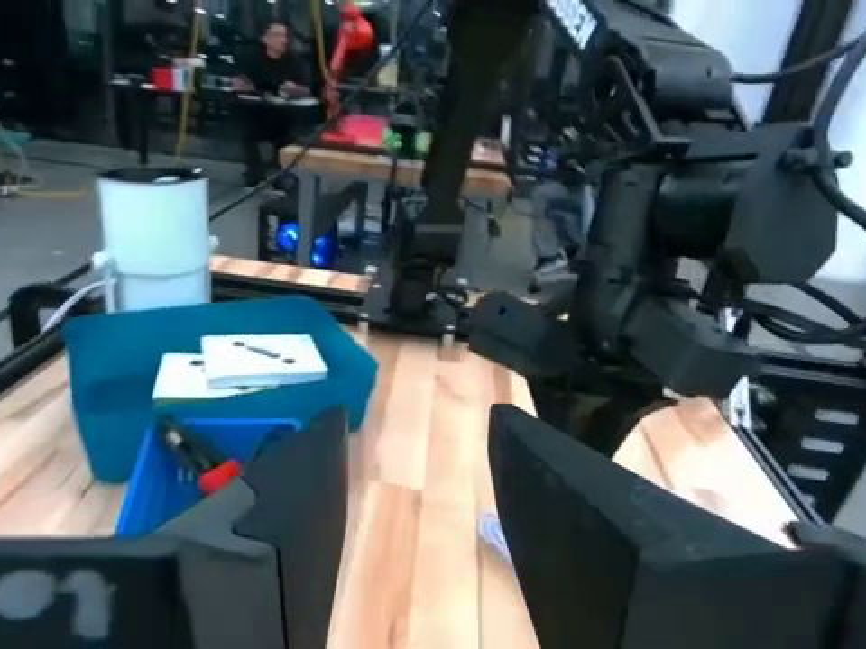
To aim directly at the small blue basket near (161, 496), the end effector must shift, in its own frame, down.
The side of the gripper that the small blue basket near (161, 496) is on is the left.
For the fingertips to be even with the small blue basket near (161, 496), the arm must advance 25.9 cm.
